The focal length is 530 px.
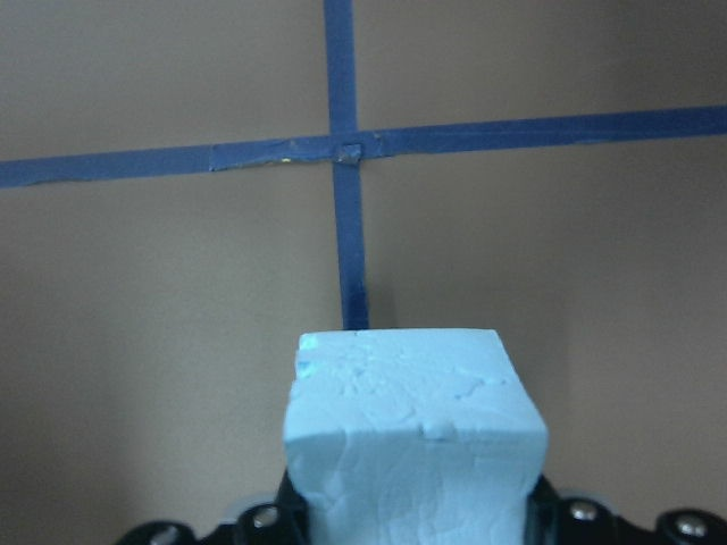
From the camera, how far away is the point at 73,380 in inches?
8.26

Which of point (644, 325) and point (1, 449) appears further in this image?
point (1, 449)

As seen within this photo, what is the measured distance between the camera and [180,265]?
0.201 metres

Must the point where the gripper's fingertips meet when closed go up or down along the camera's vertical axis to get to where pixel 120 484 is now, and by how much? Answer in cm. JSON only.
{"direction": "down", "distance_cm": 2.9}

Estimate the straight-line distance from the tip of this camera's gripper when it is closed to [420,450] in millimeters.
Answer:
46

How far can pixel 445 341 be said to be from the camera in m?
0.156

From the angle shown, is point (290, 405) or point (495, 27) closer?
point (290, 405)

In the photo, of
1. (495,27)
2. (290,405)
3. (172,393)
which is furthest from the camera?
(172,393)

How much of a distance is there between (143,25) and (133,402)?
0.143m

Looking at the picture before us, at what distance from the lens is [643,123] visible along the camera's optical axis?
0.186 metres

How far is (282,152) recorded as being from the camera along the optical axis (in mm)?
193

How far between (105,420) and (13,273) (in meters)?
0.068

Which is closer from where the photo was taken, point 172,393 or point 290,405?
point 290,405

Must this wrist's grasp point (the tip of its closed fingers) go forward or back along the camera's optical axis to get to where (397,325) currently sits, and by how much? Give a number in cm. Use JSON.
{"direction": "forward", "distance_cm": 4.0}

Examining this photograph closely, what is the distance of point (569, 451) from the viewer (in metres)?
0.204

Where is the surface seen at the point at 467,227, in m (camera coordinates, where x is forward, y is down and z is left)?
(0.194, -0.016, -0.037)

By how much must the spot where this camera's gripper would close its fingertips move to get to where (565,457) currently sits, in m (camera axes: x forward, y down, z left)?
(0.044, 0.014, -0.065)

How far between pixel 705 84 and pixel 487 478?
158 mm

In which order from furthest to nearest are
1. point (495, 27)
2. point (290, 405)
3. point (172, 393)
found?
point (172, 393) → point (495, 27) → point (290, 405)

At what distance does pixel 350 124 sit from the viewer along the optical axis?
191 millimetres

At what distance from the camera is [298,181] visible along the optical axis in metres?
0.195

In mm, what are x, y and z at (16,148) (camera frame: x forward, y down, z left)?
(198, -47, 132)

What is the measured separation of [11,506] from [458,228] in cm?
21.6

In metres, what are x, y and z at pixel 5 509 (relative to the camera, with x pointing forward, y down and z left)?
(0.219, 0.099, 0.151)

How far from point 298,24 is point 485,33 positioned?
6.6cm

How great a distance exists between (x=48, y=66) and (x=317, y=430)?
0.172 metres

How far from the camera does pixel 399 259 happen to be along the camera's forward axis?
0.197m
